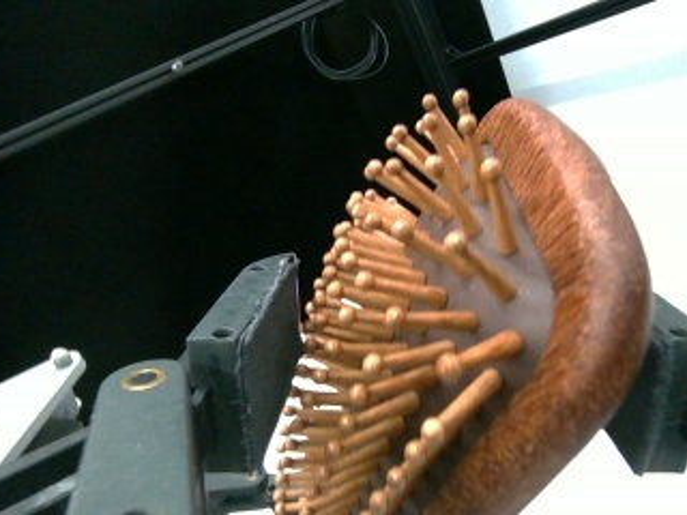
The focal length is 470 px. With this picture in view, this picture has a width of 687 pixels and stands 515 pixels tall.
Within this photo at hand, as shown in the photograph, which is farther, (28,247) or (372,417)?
(28,247)

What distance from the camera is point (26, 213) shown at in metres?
1.093

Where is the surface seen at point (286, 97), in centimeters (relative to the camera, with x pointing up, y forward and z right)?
(46.4, 137.1, -16.1)

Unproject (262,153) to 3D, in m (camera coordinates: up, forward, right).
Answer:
(0.296, 1.352, -0.224)

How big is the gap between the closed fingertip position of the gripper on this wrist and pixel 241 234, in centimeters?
127.4

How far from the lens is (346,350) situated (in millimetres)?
90

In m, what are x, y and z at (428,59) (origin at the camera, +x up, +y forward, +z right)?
(0.612, 1.415, 0.263)

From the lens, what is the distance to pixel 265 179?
136.3 cm

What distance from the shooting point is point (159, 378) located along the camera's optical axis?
74mm

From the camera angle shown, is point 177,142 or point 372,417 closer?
point 372,417

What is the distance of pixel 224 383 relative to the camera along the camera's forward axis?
3.09 inches

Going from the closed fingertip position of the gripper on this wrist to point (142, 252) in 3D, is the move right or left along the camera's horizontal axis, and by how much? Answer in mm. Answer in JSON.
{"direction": "left", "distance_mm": 520}

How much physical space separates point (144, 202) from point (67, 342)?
38.0 cm

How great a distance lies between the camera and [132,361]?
4.082 ft

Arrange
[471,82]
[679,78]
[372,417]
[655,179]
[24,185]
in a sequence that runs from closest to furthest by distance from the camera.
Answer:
[372,417] < [655,179] < [24,185] < [679,78] < [471,82]

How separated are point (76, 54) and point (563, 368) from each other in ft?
4.263

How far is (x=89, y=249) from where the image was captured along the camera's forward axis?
3.814ft

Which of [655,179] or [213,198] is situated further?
[213,198]

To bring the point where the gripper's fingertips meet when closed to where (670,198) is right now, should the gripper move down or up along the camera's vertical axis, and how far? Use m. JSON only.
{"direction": "up", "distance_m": 0.040}

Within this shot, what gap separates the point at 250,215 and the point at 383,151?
1.598 feet

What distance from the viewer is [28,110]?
3.505 ft

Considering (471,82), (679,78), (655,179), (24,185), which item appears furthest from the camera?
(471,82)

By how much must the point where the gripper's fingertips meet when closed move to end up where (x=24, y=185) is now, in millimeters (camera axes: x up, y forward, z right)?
(165, 972, -714)

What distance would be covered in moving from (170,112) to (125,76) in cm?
12.2

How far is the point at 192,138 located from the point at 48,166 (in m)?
0.322

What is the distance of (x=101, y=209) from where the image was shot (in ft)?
3.809

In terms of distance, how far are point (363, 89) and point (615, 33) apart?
2.415 feet
